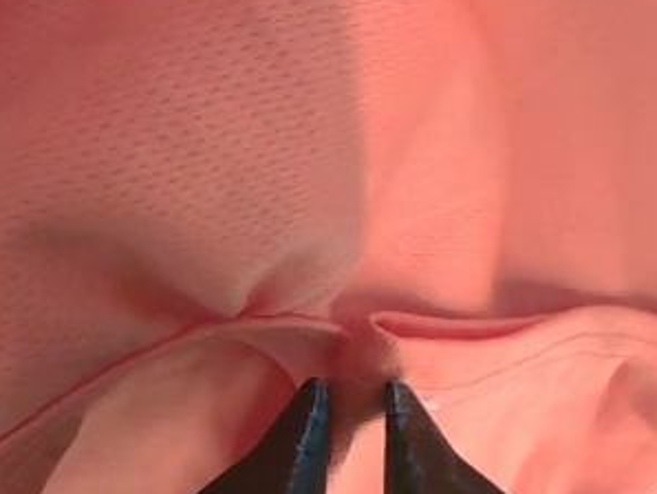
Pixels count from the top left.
pixel (x=501, y=303) camera range	18.3 cm
3D distance between pixel (x=142, y=380) and the orange t-shirt at pixel (x=413, y=45)	5.9 cm
more distant: the orange t-shirt at pixel (x=413, y=45) or pixel (x=563, y=415)	Pixel (x=563, y=415)
farther one between pixel (x=600, y=307) and pixel (x=342, y=270)	Pixel (x=600, y=307)
est. distance pixel (x=400, y=481) to pixel (x=153, y=404)	3.9 cm
pixel (x=153, y=404) camera depth	12.8 cm
distance camera to pixel (x=142, y=380)	12.1 cm
distance camera to pixel (x=400, y=481)	11.3 cm
